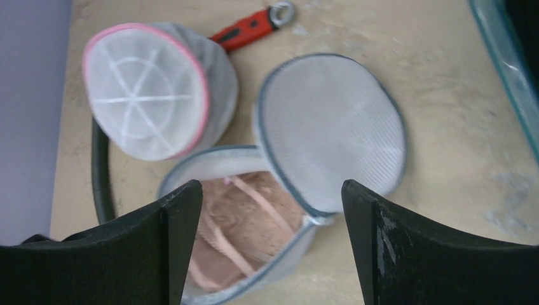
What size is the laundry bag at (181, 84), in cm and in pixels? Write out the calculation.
Physical span ≈ 18.3 cm
Edges: (89, 101), (236, 75)
Span in the image = √((236 − 89)² + (101 − 75)²) = 149 px
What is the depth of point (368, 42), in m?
0.316
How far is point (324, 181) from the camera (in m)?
0.239
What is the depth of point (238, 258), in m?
0.238
